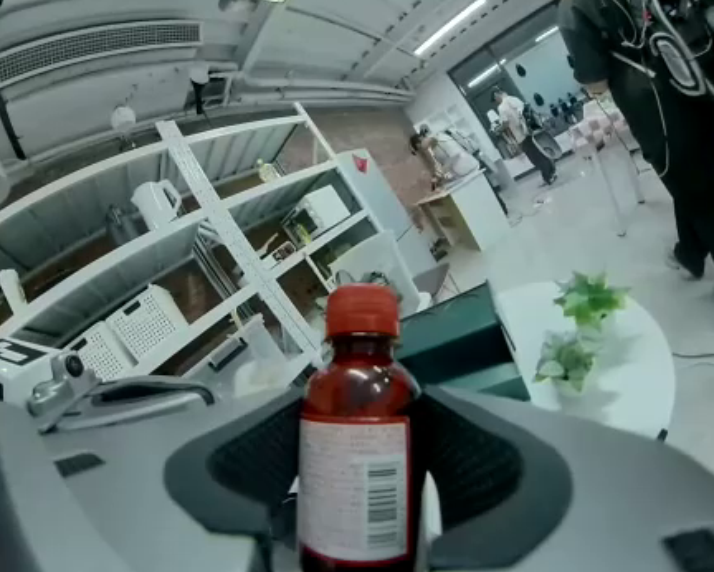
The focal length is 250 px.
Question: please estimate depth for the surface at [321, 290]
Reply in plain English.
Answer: Approximately 2.07 m.

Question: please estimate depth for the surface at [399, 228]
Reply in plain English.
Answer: Approximately 2.00 m.

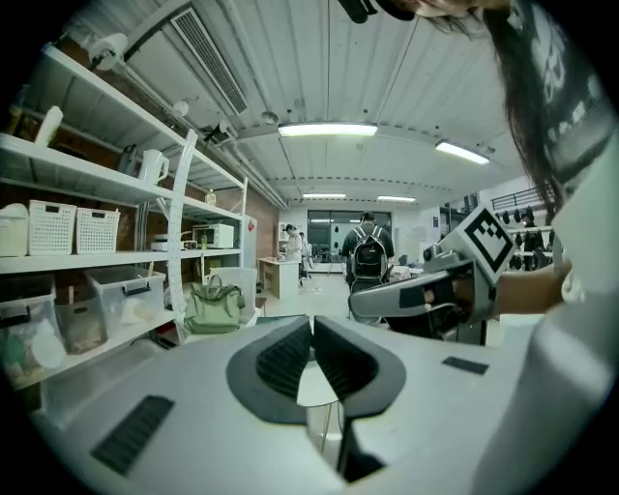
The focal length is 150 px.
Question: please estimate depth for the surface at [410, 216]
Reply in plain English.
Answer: Approximately 4.42 m.

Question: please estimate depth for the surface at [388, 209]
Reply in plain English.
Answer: Approximately 4.46 m.

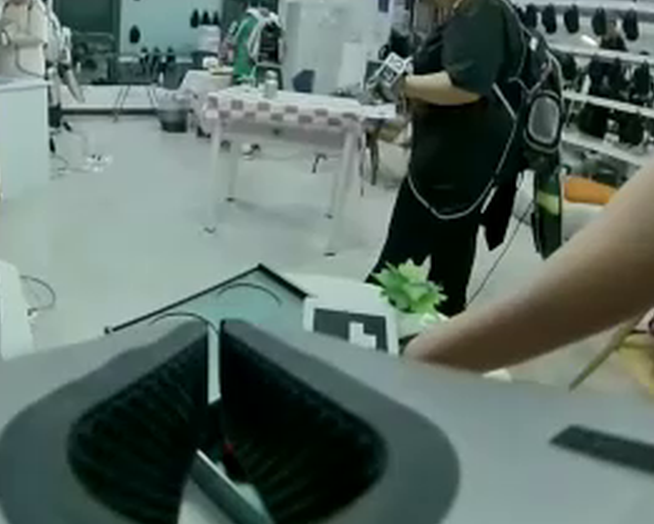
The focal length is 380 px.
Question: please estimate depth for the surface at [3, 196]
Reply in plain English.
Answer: Approximately 1.72 m.

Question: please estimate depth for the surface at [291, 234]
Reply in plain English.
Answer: Approximately 2.25 m.

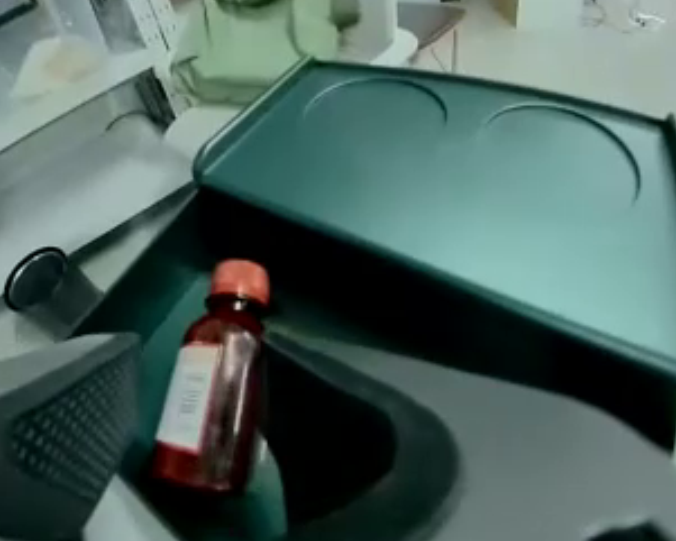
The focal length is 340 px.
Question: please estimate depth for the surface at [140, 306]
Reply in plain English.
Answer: Approximately 0.17 m.

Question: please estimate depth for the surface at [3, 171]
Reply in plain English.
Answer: Approximately 0.93 m.

